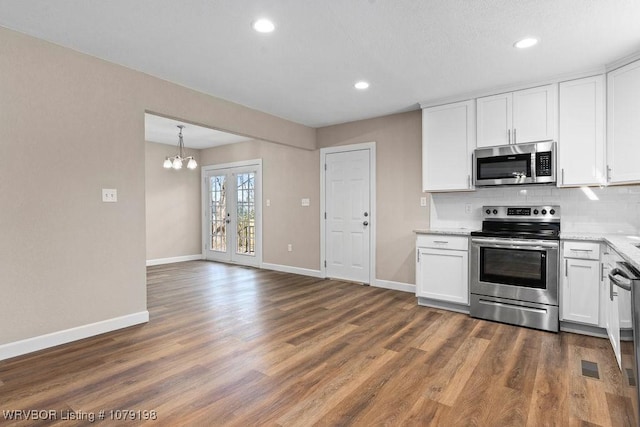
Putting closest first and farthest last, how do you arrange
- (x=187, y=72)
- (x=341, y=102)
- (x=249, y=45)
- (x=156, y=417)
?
1. (x=156, y=417)
2. (x=249, y=45)
3. (x=187, y=72)
4. (x=341, y=102)

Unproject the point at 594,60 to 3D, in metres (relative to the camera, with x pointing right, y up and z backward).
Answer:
(2.48, 1.38, -3.09)

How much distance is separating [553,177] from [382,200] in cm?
213

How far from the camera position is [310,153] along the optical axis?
5.86 m

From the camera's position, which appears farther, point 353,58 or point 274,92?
point 274,92

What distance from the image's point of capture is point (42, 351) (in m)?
2.75

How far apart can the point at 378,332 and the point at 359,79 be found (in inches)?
100

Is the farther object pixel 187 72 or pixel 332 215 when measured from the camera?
pixel 332 215

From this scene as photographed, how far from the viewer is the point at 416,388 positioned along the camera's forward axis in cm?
222

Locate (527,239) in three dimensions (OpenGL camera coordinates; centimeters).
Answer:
(203, -25, -335)

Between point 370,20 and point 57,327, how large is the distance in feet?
11.5

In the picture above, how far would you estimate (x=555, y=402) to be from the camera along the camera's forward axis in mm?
2057

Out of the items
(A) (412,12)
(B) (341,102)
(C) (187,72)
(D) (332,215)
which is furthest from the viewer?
(D) (332,215)

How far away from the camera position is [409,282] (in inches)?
187

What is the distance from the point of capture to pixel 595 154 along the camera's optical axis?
3.28 meters

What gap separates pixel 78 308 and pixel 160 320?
76cm

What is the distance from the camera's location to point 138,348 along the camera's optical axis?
9.27 ft

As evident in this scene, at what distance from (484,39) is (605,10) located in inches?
29.3

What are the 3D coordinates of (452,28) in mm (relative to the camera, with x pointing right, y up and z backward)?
(996, 1390, -2576)

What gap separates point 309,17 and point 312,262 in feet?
13.5

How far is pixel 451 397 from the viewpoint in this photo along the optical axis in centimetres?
211

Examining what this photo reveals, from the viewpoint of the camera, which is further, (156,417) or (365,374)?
(365,374)

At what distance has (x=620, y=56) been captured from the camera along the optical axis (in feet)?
9.90
